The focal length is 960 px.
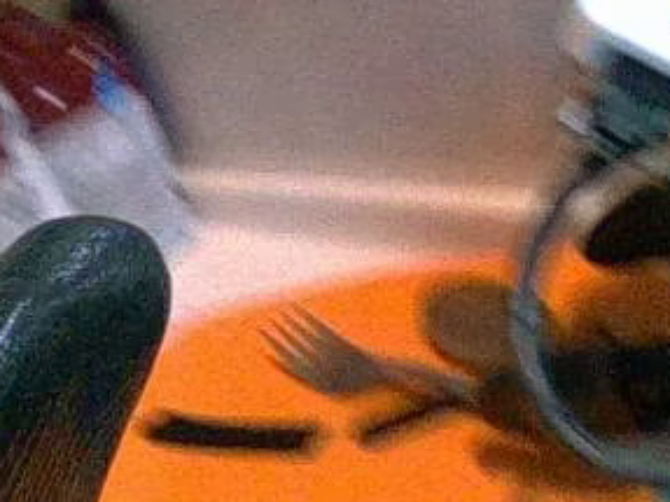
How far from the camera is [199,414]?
14.59 inches

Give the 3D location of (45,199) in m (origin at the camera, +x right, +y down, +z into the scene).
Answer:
(-0.150, -0.027, 0.497)

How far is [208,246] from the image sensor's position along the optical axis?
0.542 metres

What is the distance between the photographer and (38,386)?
73 millimetres

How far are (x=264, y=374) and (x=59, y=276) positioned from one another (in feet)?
0.989

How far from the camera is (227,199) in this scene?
1.742 feet

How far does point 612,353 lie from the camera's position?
0.273 metres

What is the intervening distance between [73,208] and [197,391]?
0.170m

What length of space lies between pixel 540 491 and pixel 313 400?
105 mm

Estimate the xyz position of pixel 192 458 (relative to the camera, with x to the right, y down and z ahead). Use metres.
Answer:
(-0.051, 0.074, 0.348)

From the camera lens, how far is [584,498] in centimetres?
26.3

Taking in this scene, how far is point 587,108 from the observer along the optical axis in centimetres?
18.6

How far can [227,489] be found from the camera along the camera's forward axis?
0.328 metres

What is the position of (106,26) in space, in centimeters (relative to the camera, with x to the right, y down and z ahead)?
(-13.1, -12.9, 54.3)

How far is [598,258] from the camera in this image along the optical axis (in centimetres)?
22.2
